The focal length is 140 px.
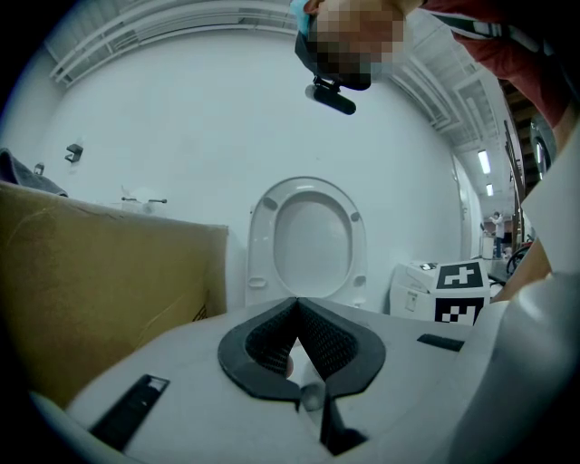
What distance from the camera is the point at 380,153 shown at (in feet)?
2.52

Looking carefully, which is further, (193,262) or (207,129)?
(207,129)

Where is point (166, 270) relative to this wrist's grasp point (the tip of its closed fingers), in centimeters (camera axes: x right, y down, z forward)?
(-17.2, 0.0, 2.8)

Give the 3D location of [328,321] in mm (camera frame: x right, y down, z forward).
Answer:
(22, 55, 71)

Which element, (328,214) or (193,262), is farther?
(328,214)

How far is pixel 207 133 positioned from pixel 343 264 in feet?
2.56

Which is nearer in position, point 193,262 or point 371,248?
point 193,262

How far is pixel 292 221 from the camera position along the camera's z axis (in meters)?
0.36

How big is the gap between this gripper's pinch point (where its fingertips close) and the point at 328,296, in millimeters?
282

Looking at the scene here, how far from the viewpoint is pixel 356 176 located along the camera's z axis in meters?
0.70

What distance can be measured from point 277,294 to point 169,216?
0.53m

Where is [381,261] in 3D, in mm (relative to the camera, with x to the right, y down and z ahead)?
(536, 189, 720)

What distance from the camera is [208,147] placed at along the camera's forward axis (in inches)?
19.80

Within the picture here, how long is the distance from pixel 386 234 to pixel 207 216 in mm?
946

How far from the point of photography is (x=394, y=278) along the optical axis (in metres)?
0.69

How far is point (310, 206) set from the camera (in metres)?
0.39

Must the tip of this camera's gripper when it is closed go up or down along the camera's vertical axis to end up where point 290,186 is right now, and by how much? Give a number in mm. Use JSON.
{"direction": "up", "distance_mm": 172}

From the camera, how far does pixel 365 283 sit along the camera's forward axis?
372mm

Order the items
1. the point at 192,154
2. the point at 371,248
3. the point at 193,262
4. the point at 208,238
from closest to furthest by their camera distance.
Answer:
the point at 193,262, the point at 208,238, the point at 192,154, the point at 371,248

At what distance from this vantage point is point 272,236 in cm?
32.5

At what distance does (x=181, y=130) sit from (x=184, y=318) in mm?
775

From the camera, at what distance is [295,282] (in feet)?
1.12

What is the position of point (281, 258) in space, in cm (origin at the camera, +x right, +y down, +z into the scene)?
(-2.6, 7.3, 33.9)

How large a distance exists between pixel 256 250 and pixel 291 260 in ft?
0.32

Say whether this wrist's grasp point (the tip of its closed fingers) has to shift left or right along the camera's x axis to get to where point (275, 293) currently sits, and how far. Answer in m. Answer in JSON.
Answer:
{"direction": "left", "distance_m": 0.046}

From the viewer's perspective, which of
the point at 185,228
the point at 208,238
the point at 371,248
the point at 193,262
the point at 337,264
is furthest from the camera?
the point at 371,248

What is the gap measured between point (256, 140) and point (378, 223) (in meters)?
0.79
